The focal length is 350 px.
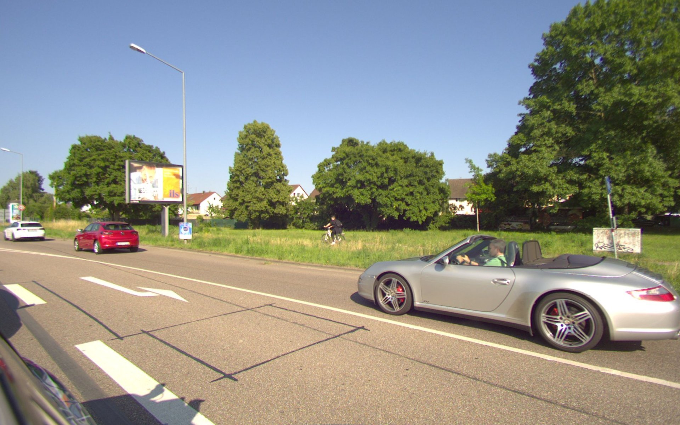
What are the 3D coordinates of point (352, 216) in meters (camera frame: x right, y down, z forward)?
(2.47, 0.72, 50.36)

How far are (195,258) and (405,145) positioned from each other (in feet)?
102

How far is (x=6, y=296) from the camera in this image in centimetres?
683

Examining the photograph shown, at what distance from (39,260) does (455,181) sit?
76.3 meters

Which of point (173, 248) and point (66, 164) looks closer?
point (173, 248)

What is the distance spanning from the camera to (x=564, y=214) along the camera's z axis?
41.7m

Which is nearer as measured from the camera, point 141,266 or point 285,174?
point 141,266

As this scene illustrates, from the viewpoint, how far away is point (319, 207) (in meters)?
51.2

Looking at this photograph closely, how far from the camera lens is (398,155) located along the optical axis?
37.8m

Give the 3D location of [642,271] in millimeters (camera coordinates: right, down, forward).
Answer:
(3294, 624, 3780)

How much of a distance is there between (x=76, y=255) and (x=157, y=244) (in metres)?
4.53

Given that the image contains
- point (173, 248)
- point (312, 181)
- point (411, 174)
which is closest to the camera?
point (173, 248)

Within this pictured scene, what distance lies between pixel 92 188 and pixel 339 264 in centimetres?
5446

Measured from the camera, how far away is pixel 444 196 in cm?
3842

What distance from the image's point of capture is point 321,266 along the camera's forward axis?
1142 centimetres

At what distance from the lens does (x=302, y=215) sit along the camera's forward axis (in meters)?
52.0

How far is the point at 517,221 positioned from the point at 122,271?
4246 cm

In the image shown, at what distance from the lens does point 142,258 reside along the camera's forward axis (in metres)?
14.9

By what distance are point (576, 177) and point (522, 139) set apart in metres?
5.63

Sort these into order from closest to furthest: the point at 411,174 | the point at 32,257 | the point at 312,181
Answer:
the point at 32,257, the point at 411,174, the point at 312,181

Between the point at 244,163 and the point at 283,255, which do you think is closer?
the point at 283,255

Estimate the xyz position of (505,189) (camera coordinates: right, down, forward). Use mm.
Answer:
(18569, -2342, 38396)

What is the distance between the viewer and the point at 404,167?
3731cm
